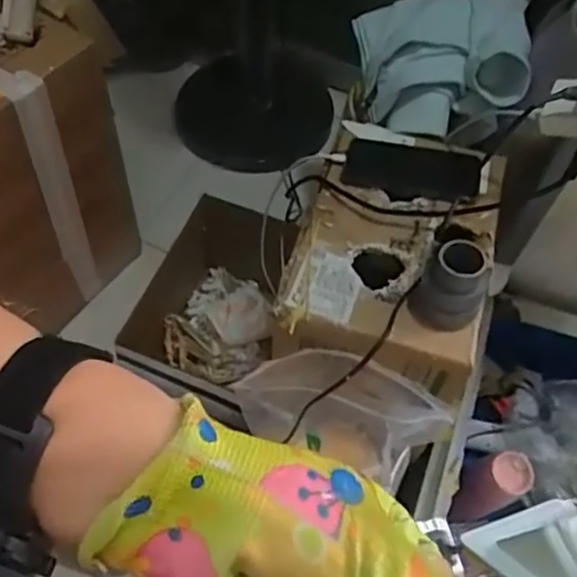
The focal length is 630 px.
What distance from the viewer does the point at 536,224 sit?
0.944 metres

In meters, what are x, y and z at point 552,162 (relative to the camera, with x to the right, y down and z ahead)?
(0.340, -0.167, 0.850)

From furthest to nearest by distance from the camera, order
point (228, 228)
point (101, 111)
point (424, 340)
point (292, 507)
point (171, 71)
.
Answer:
1. point (171, 71)
2. point (228, 228)
3. point (101, 111)
4. point (424, 340)
5. point (292, 507)

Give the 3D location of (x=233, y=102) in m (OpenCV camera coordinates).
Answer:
(-0.167, -0.568, 1.855)

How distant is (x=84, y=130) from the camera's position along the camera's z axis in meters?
0.993

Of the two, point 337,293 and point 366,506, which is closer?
point 366,506

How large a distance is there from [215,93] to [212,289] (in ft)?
2.528

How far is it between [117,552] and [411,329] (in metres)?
0.528

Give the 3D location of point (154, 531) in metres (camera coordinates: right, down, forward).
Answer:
(-0.045, 0.080, 0.214)

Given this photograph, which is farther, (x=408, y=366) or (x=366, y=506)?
(x=408, y=366)

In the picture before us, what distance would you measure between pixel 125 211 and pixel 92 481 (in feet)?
3.386

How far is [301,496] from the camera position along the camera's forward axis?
0.212 m

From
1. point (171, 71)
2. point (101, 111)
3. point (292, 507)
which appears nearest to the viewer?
point (292, 507)

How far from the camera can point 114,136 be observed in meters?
1.029

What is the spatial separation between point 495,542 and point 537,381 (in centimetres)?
94.9

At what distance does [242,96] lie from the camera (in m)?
1.829

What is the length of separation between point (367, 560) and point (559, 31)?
87.1cm

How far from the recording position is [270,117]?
1895 millimetres

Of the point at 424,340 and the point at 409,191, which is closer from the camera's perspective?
the point at 424,340

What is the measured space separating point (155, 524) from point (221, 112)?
1.803 m

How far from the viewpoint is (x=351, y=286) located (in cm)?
72.2

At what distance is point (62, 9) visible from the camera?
57.78 inches

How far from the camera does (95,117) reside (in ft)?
3.217
